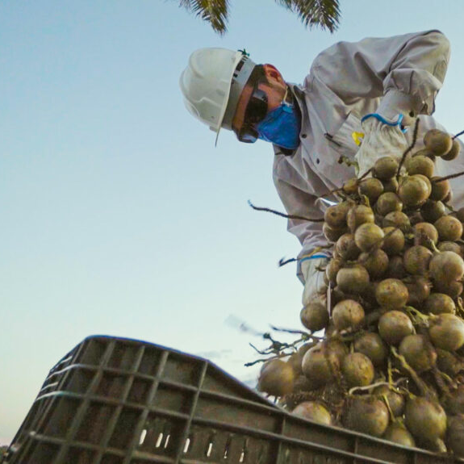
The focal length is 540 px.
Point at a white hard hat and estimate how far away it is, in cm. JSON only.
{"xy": [215, 85], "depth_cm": 167.5}
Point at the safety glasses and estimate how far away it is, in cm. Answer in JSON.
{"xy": [252, 116], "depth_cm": 160.7}
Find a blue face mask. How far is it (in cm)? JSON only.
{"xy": [281, 127], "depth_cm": 156.9}
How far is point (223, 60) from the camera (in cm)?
169.7
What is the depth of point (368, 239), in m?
0.839
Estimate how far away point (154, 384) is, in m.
0.560
